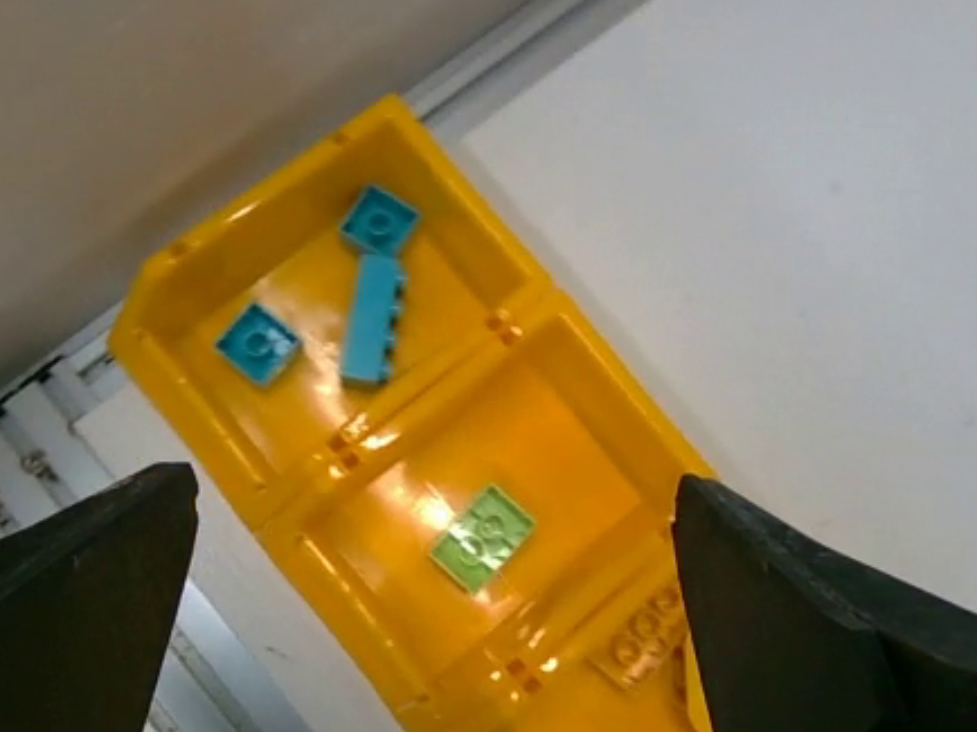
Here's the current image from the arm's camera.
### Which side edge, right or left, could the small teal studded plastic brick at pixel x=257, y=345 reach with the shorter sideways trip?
left

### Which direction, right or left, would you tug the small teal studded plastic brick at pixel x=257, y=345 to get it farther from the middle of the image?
left

